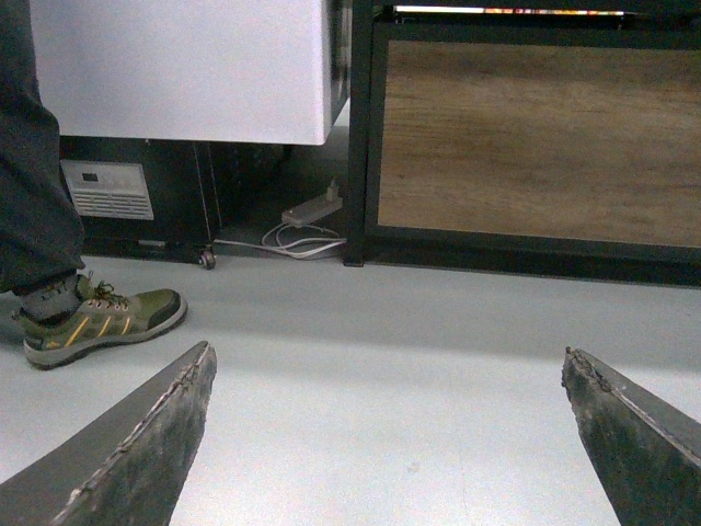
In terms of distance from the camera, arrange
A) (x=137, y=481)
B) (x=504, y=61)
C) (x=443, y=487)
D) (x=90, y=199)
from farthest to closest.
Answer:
(x=90, y=199) > (x=504, y=61) > (x=443, y=487) > (x=137, y=481)

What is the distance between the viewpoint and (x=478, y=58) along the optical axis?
0.81m

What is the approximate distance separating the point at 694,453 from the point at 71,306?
92.2 cm

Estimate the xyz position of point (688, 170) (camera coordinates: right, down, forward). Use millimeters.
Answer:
(684, -196, 874)

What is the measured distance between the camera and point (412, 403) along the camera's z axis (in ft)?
2.40

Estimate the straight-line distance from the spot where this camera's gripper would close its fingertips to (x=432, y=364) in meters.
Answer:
0.73

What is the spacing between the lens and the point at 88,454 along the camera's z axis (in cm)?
6.5

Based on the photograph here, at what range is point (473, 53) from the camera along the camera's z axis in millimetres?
807

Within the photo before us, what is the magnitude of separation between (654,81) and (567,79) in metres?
0.15

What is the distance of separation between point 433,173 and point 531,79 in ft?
0.84

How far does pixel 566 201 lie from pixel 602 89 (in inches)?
8.94

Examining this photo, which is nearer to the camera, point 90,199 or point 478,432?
point 478,432

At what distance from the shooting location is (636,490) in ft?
0.26

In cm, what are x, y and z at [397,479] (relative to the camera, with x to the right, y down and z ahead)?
(6.7, 30.2, 61.9)

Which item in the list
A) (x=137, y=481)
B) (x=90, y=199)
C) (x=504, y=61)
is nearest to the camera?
(x=137, y=481)

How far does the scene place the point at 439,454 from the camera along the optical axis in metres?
0.65

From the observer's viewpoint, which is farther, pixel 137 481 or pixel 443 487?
pixel 443 487

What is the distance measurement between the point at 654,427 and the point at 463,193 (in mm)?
921

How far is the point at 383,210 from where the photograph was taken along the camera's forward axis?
3.278 ft

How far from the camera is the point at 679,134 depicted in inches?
33.08

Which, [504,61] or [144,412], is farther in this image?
[504,61]

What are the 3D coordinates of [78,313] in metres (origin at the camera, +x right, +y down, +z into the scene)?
(-0.500, 0.085, 0.796)

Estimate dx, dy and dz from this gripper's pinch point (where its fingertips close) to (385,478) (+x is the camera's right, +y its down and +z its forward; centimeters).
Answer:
(4.1, 27.9, 51.9)

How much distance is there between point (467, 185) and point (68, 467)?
0.95 metres

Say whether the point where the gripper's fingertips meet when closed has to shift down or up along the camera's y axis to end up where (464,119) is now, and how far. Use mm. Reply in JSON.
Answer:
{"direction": "up", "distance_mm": 317}

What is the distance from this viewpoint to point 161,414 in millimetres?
76

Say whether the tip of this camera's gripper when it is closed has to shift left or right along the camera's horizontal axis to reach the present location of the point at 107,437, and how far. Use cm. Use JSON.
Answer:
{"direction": "left", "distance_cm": 4.7}
